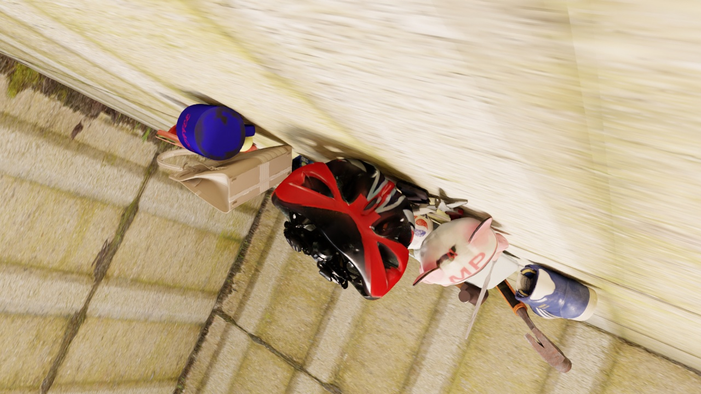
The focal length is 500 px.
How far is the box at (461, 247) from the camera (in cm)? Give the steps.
Edge pixels: (415, 278), (506, 248)
Physical size across the view: about 18.5 cm
Size in pixels = sqrt((506 - 415)^2 + (278 - 248)^2) = 96 px
Distance from the camera = focal length * physical size / size in pixels = 500 * 18.5 / 96 = 96.4 cm
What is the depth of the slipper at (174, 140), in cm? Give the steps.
Edge pixels: (156, 134), (256, 146)
Physical size across the view: about 20.4 cm
Size in pixels = sqrt((256 - 156)^2 + (146 - 134)^2) = 101 px
Distance from the camera = focal length * physical size / size in pixels = 500 * 20.4 / 101 = 101.0 cm
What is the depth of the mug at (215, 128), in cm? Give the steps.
Edge pixels: (176, 132), (255, 132)
Physical size across the view: about 12.2 cm
Size in pixels = 255 - 176 = 79 px
Distance from the camera = focal length * physical size / size in pixels = 500 * 12.2 / 79 = 77.2 cm
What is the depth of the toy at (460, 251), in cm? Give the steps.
Edge pixels: (413, 283), (492, 228)
Physical size across the view: about 14.3 cm
Size in pixels = sqrt((492 - 413)^2 + (283 - 228)^2) = 96 px
Distance from the camera = focal length * physical size / size in pixels = 500 * 14.3 / 96 = 74.5 cm
